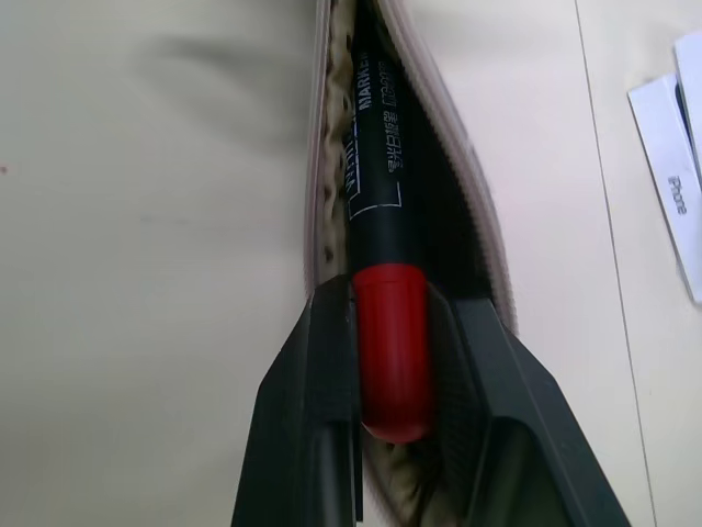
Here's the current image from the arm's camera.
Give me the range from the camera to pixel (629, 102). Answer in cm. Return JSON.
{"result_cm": 34}
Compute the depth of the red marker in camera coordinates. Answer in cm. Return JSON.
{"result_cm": 9}
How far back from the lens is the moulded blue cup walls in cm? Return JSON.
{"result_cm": null}
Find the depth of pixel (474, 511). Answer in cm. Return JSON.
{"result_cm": 6}
